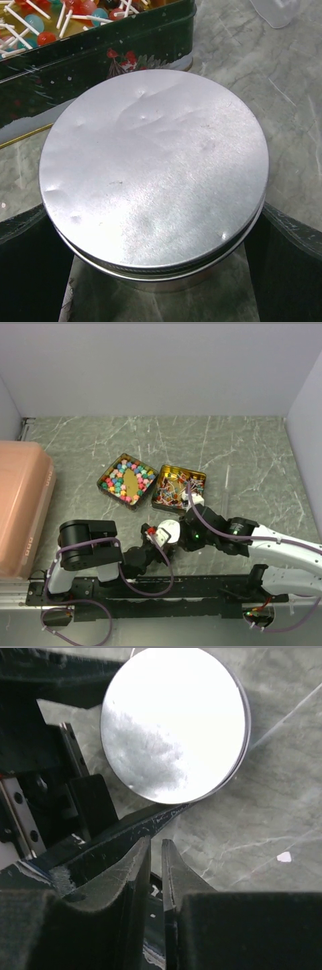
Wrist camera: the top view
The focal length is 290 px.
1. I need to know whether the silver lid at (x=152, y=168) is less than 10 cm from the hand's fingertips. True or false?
true
